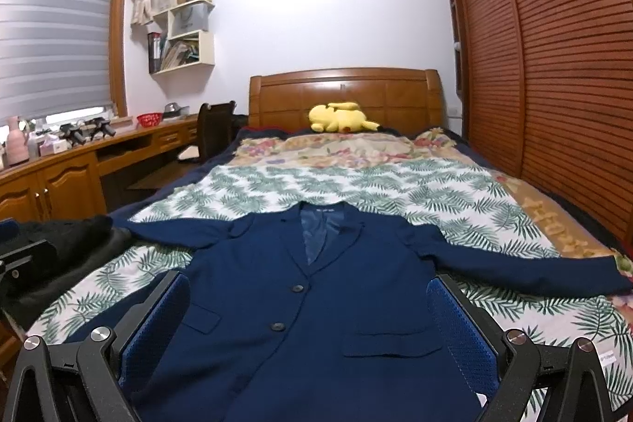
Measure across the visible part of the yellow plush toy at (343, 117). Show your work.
Real size ~ 37.9 cm
Endpoints: (309, 119), (366, 116)
Size in the image = sqrt((366 - 309)**2 + (119 - 116)**2) = 57 px
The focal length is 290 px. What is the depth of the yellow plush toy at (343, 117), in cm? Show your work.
Depth = focal length * real size / size in the image = 290 * 37.9 / 57 = 192.8 cm
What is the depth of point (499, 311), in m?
0.337
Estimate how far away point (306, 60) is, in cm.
202.7
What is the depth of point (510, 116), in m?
1.015
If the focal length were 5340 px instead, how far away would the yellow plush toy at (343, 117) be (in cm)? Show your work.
Depth = focal length * real size / size in the image = 5340 * 37.9 / 57 = 3550.6 cm
